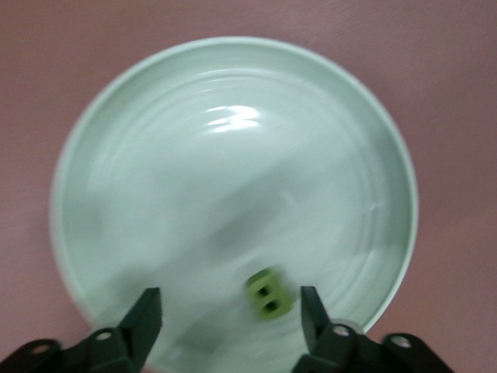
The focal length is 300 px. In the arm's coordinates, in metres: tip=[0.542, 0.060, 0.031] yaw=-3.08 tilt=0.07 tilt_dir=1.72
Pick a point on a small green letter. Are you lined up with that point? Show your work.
Small green letter: pixel (264, 293)
Going straight down, the gripper lands at: (232, 272)
Gap right in the picture: about 0.020 m
Gap up in the picture: about -0.012 m
Picture right, in the arm's axes = (cos(yaw), sin(yaw)) = (cos(-3.08), sin(-3.08)) = (-0.998, -0.062)
Picture up, in the arm's axes = (-sin(yaw), cos(yaw)) = (0.062, -0.998)
Move = gap right * picture right + gap up * picture up = 0.020 * (-0.998, -0.062) + (-0.012) * (0.062, -0.998) = (-0.021, 0.011) m
Goal = tip + move = (0.542, 0.060) + (-0.021, 0.011) = (0.521, 0.071) m
Length of the move = sqrt((-0.021)^2 + 0.011^2) = 0.024 m
Lined up (within 0.02 m)? 0.024 >= 0.02, so no
